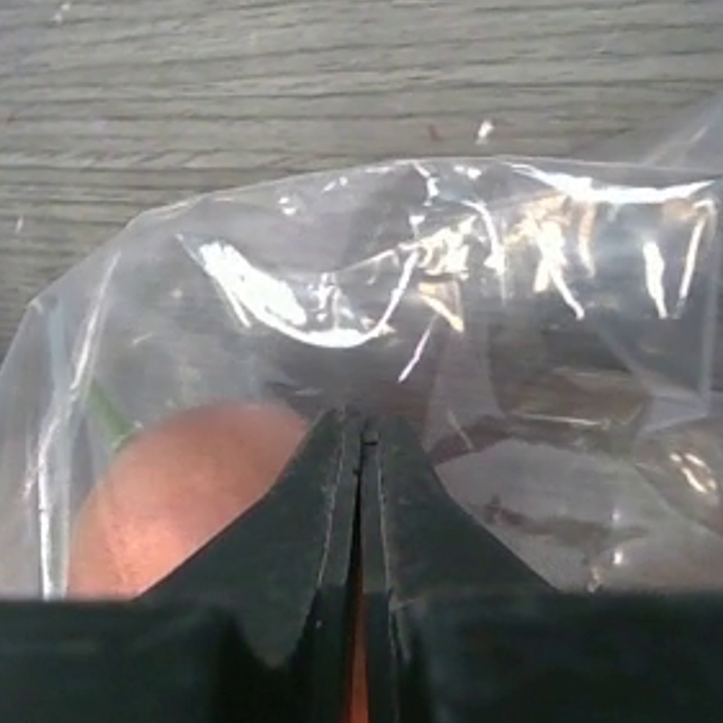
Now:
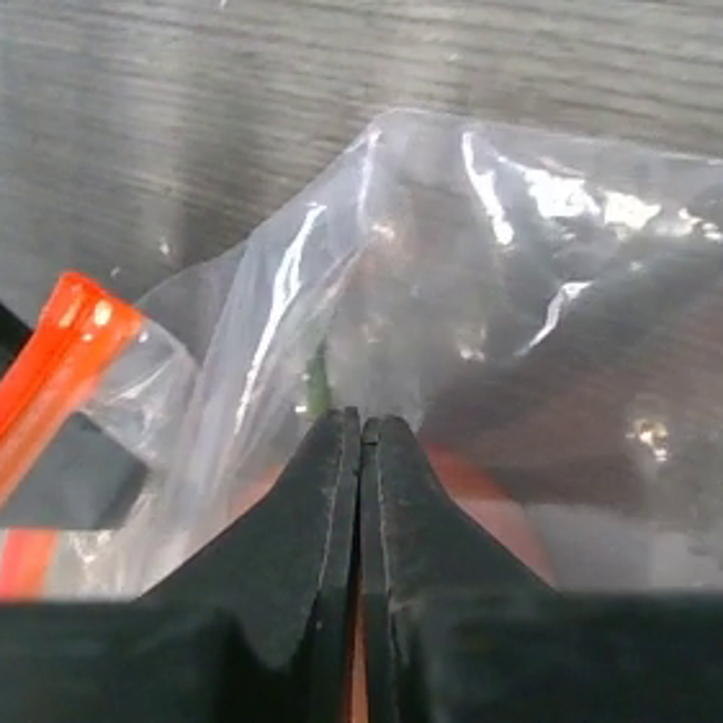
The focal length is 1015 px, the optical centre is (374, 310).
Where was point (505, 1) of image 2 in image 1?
[234, 204]
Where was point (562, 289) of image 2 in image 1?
hidden
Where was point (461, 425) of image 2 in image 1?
hidden
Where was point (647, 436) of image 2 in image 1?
hidden
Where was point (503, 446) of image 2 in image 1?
hidden
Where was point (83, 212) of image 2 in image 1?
out of view
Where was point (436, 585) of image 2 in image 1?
on the gripper
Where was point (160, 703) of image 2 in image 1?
on the gripper
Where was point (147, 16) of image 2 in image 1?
out of view
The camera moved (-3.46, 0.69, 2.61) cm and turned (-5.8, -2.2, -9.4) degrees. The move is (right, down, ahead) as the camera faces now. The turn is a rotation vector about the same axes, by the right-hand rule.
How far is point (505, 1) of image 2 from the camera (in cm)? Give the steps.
Match in image 1: (234, 204)
Lens distortion: small
With the camera's turn undone = (234, 204) rotated by (5.8, 2.2, 9.4) degrees = (299, 81)
Parallax in x = 299 - 505 = -206 px
Pixels from centre = 299 - 374 = -75 px
Depth = (focal length × move right - pixels from centre × move ahead) / parallax = (1015 × (-3.46) - (-75) × 2.61) / (-206) = (-3511.9 - (-195.75)) / (-206) = -3316.15 / (-206) = 16.1 cm
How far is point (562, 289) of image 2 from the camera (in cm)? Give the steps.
Match in image 1: hidden, so can't triangulate
Estimated depth ≈ 16.5 cm
